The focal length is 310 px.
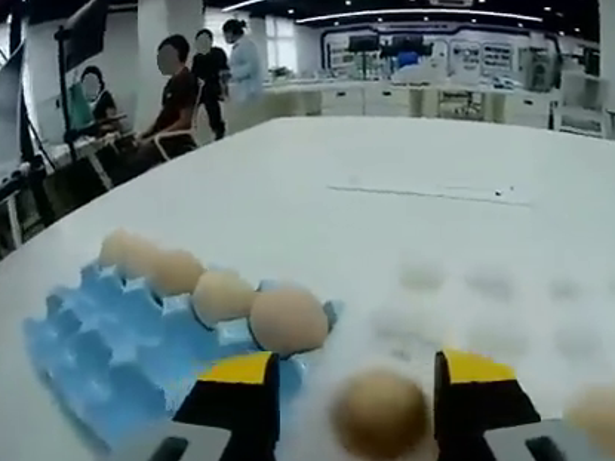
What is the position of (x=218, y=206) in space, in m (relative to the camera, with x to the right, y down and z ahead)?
(-0.114, -0.029, 0.389)

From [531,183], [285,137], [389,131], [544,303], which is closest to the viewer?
[544,303]

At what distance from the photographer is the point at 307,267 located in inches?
10.00

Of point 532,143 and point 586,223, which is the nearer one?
point 586,223

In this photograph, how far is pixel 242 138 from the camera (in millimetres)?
687

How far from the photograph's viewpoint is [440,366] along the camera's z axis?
93 millimetres

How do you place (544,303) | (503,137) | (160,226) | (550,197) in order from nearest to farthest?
1. (544,303)
2. (550,197)
3. (160,226)
4. (503,137)

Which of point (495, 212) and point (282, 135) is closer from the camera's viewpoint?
point (495, 212)

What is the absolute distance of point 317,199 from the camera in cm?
35.3

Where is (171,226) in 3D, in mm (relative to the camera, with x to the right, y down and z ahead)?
(-172, -3, 367)

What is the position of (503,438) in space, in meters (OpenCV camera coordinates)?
(0.041, 0.048, 0.048)

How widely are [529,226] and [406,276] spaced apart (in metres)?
0.134

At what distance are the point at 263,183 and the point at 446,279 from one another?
0.289 m

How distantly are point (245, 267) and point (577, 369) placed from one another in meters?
0.261

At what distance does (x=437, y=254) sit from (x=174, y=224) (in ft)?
1.004

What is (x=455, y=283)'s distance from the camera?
203 millimetres

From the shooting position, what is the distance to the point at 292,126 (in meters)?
0.687

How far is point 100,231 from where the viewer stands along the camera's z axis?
1.318 feet

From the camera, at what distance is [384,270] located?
0.232 m

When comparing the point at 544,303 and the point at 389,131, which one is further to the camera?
the point at 389,131

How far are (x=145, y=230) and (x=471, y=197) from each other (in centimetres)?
39.5

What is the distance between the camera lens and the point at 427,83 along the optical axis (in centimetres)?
228.2

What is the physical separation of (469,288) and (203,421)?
190 millimetres
